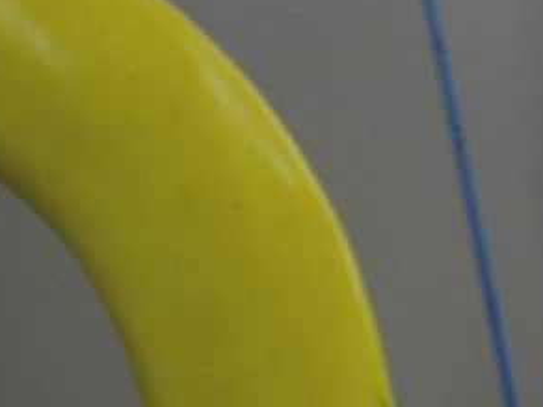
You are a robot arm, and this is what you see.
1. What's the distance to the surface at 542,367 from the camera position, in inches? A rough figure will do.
21
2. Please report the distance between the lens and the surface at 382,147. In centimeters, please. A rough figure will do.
49
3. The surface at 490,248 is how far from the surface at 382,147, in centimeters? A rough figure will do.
10
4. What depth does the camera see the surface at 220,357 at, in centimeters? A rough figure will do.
11
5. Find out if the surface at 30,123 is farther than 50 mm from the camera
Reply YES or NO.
YES
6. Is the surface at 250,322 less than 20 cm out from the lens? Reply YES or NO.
YES
